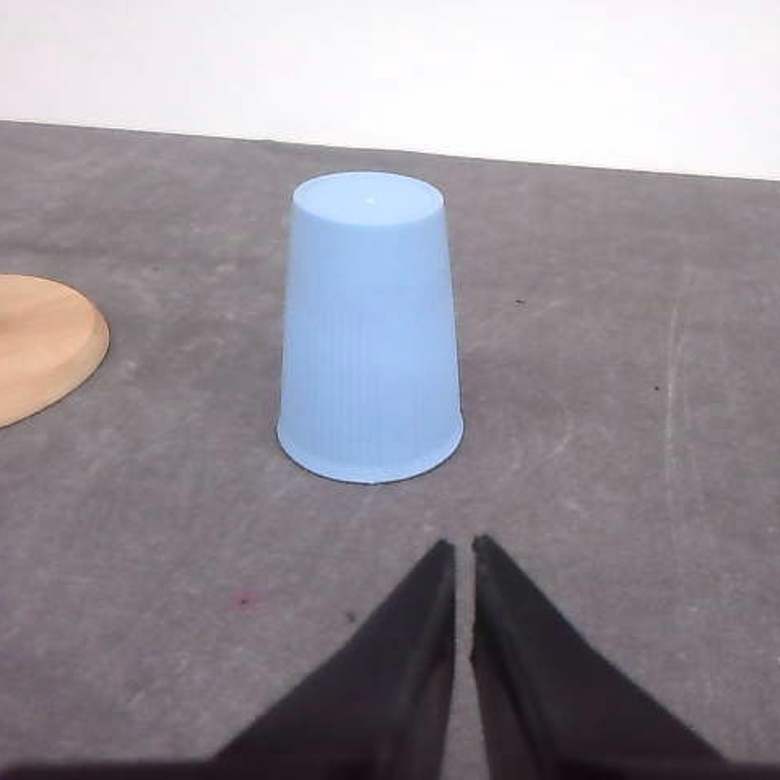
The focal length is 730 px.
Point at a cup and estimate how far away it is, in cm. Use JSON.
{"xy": [369, 374], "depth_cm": 28.3}
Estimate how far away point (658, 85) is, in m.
0.646
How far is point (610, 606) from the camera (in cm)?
26.0
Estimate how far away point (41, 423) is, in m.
0.325
